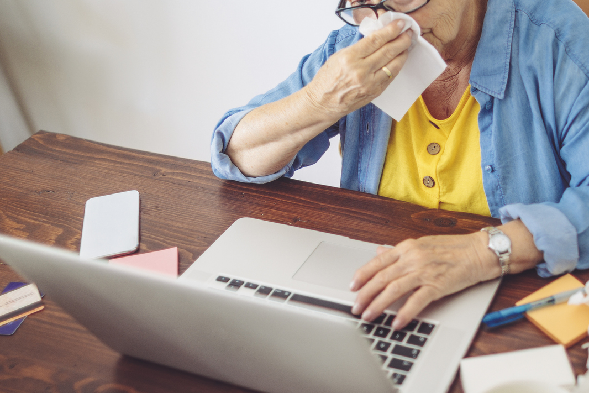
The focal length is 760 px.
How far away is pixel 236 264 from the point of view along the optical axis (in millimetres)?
1109

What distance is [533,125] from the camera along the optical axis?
127 cm

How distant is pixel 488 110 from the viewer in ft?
4.21

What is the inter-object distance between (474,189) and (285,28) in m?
1.10

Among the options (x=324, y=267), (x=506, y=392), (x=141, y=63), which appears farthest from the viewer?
(x=141, y=63)

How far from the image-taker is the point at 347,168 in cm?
147

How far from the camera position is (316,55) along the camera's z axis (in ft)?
4.71

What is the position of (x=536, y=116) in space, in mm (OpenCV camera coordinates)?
(400, -131, 1256)

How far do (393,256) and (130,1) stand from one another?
1830mm

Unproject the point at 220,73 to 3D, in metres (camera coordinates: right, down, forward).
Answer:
(-0.24, -0.41, 2.52)

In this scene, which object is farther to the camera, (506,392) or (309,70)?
(309,70)

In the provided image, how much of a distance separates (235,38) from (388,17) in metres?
1.27

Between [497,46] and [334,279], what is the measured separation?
1.62 ft

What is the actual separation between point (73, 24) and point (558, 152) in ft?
6.50

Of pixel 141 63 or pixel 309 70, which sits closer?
pixel 309 70

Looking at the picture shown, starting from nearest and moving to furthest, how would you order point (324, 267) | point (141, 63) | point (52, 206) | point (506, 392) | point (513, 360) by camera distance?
1. point (506, 392)
2. point (513, 360)
3. point (324, 267)
4. point (52, 206)
5. point (141, 63)

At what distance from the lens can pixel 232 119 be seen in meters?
1.34

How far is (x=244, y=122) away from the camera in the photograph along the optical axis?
131 cm

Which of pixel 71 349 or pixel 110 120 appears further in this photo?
pixel 110 120

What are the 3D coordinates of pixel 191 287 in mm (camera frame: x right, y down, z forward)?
(-98, 87, 727)

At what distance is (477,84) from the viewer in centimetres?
126

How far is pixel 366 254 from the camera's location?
3.58 ft

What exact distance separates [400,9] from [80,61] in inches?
74.4
